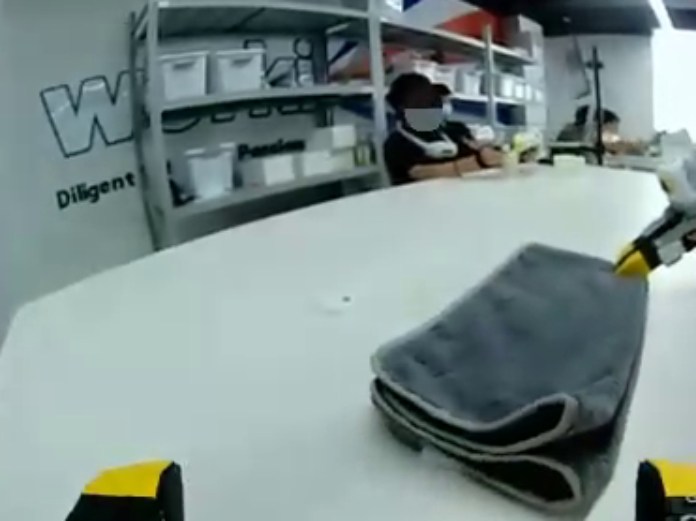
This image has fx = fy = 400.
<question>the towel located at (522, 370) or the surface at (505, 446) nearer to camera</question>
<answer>surface at (505, 446)</answer>
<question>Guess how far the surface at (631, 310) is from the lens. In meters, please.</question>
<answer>0.32</answer>
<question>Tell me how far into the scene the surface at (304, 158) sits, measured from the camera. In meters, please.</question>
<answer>2.43</answer>
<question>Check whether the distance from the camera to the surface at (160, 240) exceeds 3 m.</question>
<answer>Nope.</answer>
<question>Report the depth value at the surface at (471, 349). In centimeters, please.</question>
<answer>29</answer>
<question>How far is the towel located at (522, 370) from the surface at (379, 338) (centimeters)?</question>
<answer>15</answer>
